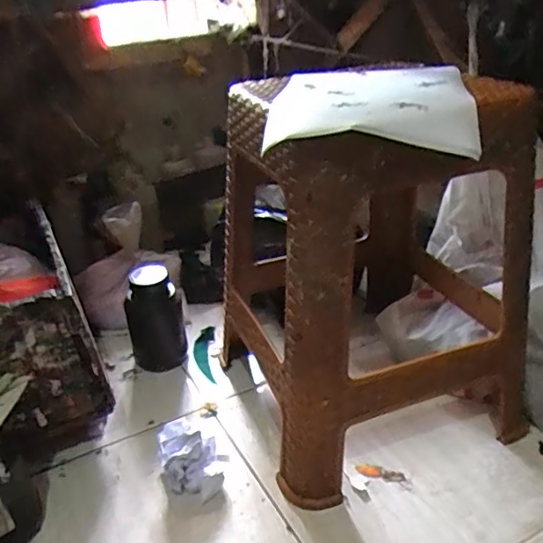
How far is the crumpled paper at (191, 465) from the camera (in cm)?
74.4
